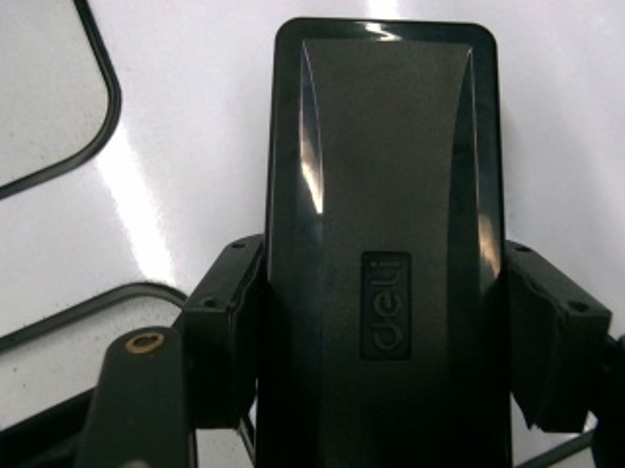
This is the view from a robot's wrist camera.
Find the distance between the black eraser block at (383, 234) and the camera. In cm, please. 7.5 cm
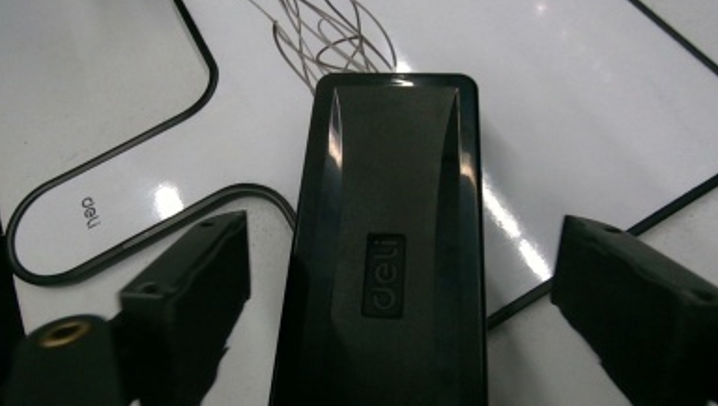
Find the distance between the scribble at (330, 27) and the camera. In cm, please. 17.0 cm
